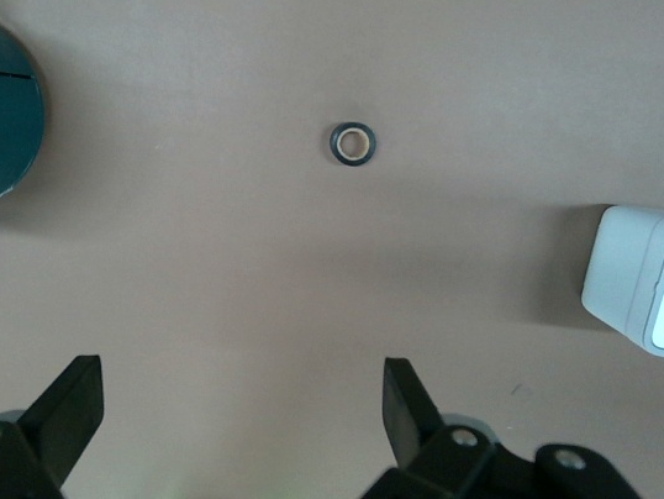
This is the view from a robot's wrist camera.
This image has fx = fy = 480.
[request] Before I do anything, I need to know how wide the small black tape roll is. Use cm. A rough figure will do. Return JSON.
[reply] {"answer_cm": 6}
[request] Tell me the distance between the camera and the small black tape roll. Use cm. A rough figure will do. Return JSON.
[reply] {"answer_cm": 58}
